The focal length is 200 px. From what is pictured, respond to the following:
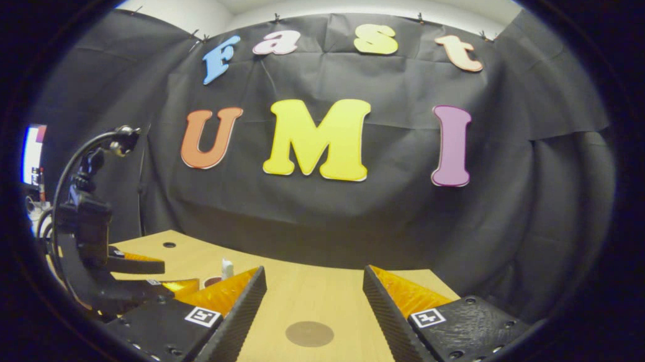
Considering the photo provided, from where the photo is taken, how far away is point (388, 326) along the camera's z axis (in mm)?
75

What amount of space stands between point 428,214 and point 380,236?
185 mm

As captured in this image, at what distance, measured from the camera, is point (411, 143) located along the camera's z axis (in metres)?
0.600

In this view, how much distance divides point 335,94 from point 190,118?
0.709 meters

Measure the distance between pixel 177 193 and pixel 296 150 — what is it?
1.959 ft

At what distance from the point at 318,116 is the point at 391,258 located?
0.645 m

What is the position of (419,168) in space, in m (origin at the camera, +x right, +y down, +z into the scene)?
(0.315, -0.045, 0.590)

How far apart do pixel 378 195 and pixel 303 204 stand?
0.255 metres

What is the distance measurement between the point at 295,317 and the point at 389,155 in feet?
1.960

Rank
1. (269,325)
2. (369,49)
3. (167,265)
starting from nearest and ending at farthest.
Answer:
(269,325) < (167,265) < (369,49)

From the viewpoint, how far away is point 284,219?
681 mm

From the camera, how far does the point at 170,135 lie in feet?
2.476

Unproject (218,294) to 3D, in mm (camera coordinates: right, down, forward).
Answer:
(-64, 80, 92)

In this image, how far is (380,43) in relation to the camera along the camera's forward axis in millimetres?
667

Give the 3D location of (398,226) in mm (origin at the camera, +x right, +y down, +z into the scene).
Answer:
(256, 174, 618)

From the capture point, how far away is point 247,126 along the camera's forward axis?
2.462 feet

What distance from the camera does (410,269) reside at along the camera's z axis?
0.631 m

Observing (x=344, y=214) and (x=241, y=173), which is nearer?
(x=344, y=214)

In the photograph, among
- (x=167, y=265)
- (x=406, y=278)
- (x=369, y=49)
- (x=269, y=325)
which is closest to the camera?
(x=269, y=325)

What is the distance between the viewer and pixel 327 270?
2.120ft

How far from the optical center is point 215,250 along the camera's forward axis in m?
0.682

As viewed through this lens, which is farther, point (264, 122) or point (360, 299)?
point (264, 122)
